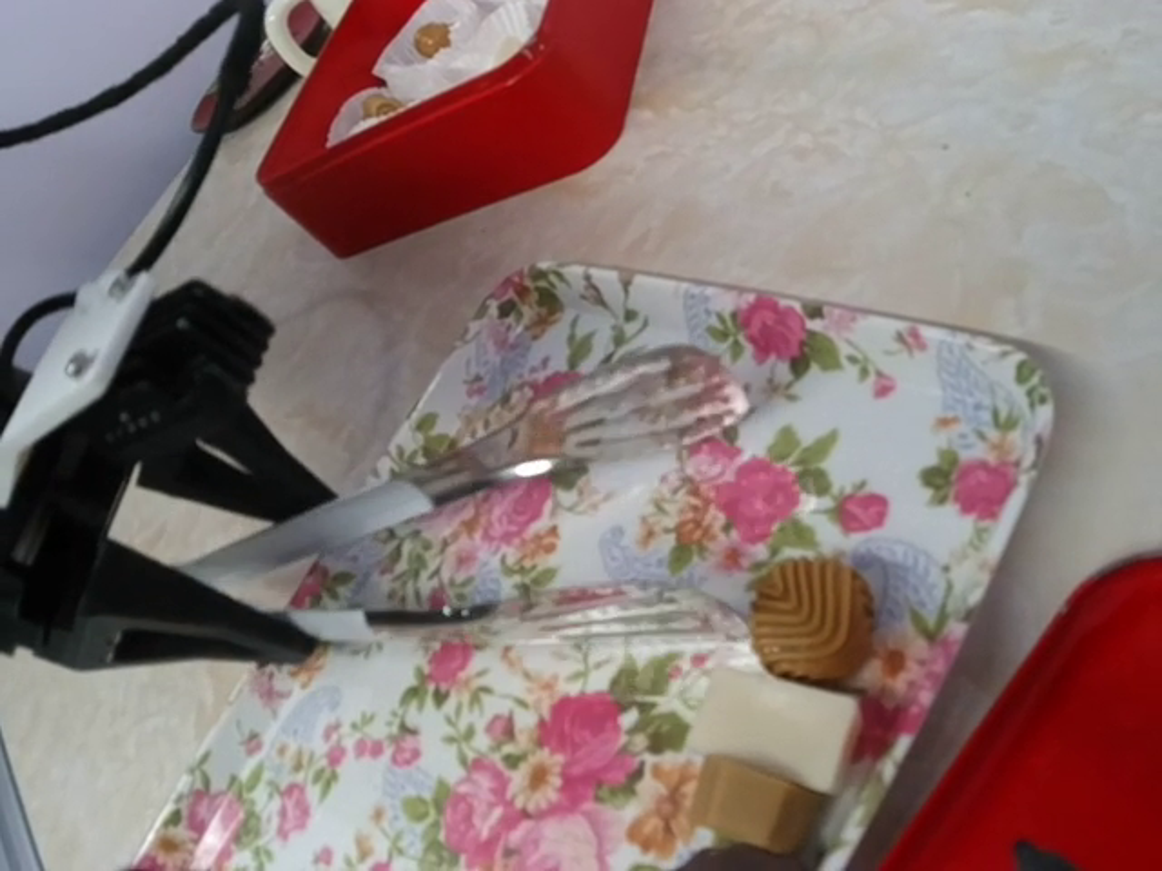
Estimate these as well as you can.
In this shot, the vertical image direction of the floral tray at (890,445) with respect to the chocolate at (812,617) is up.
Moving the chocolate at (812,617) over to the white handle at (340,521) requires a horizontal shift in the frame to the left.
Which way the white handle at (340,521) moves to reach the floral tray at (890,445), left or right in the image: right.
